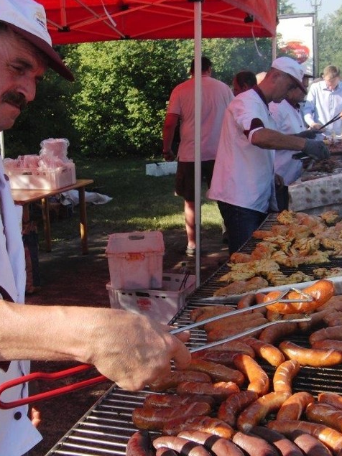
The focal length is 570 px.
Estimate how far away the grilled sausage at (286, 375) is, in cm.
223.4
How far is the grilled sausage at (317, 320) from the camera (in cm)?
277.1
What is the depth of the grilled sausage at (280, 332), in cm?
267.6
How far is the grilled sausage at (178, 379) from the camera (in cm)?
227.1
